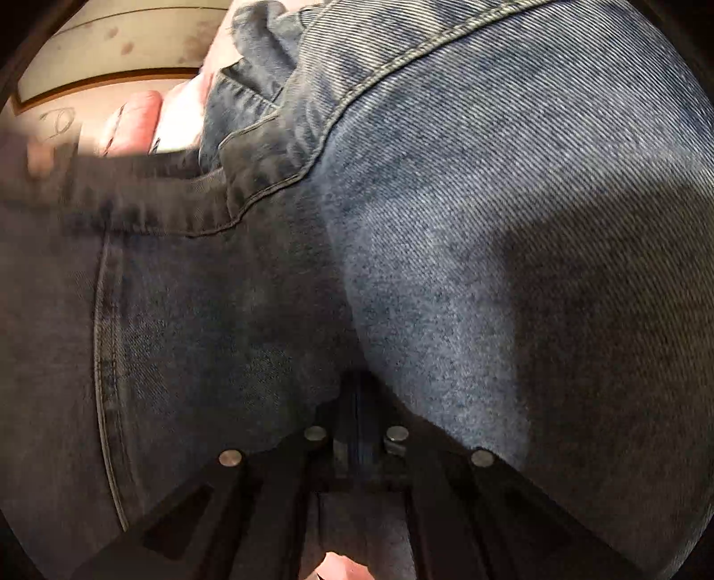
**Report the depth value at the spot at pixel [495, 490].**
52 mm

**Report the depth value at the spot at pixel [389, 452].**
77 mm

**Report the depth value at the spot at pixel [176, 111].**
532 mm

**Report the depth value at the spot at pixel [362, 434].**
82 mm

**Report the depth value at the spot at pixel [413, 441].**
76 mm

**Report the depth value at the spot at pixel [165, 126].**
550 mm

